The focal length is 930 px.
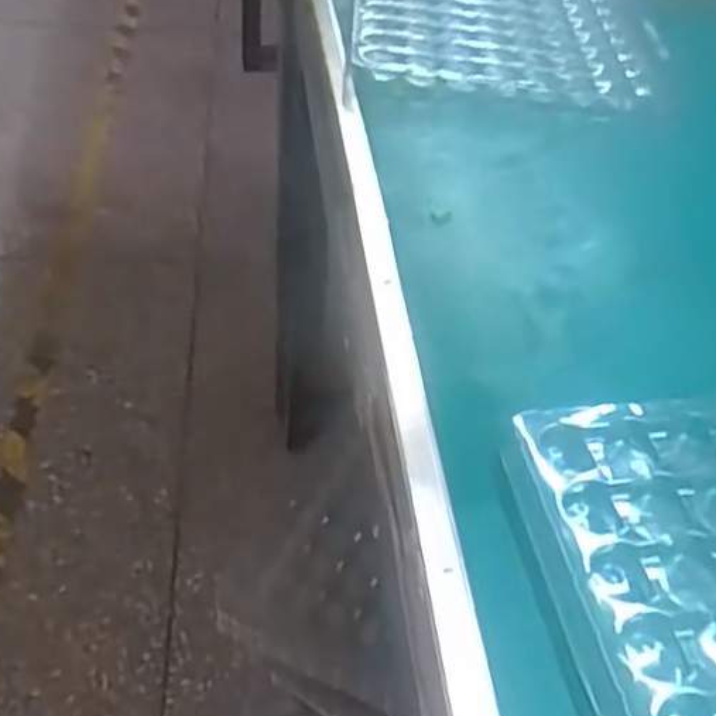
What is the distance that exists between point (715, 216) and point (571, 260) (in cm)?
14.1

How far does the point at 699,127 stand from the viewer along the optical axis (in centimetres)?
75.3

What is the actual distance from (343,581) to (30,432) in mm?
698

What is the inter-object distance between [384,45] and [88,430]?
0.817 meters

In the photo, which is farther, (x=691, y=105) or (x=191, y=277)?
(x=191, y=277)

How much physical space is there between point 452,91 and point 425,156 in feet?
0.358

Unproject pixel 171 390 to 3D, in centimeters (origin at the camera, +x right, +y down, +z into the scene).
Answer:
(-28.7, 4.9, 146.8)

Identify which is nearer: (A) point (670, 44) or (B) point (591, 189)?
(B) point (591, 189)

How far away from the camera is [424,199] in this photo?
2.035 ft

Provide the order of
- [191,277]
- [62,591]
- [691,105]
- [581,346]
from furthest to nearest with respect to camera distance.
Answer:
1. [191,277]
2. [62,591]
3. [691,105]
4. [581,346]

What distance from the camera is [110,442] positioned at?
1363 mm

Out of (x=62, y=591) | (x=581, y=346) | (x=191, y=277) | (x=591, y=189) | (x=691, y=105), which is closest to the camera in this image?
(x=581, y=346)

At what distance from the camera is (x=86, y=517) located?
125.1 cm

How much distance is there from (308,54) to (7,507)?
736 millimetres

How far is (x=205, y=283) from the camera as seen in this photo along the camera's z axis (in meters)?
1.708

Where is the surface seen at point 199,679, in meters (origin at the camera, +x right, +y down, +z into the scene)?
(-0.180, 0.369, 1.111)

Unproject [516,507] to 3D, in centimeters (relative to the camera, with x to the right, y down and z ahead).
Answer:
(7.3, 6.8, 42.6)

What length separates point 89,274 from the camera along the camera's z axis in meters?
1.664

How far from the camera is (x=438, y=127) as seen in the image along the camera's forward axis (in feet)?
2.360

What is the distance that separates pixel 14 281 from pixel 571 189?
47.53 inches

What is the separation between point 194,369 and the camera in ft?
4.943

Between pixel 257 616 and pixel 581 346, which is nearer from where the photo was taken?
pixel 581 346

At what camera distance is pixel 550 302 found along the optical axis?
0.547 meters
